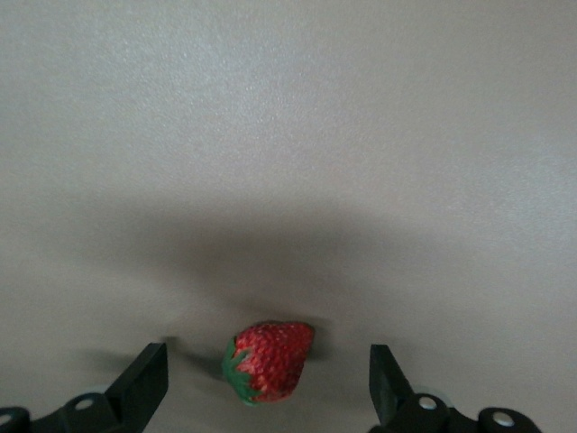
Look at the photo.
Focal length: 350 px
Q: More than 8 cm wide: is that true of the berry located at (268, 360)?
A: nope
